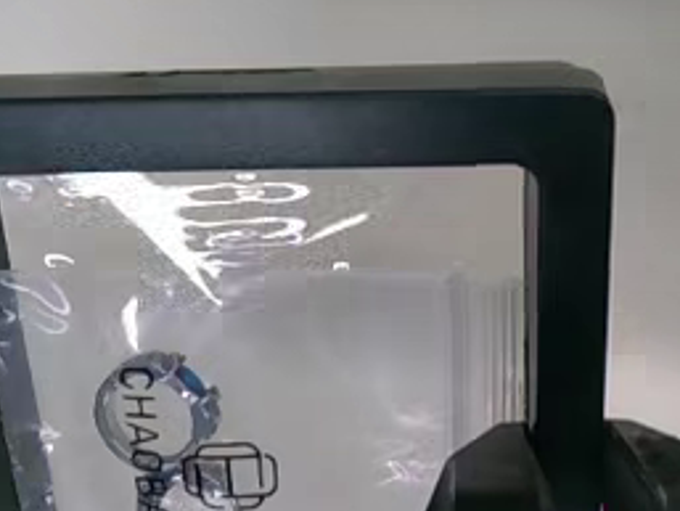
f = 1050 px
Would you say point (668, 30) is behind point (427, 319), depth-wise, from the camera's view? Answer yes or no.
Yes

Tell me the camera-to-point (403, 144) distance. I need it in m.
0.092 meters

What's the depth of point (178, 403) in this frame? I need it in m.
0.113 meters

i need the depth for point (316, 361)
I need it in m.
0.111 meters

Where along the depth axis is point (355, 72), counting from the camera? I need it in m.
0.098 meters

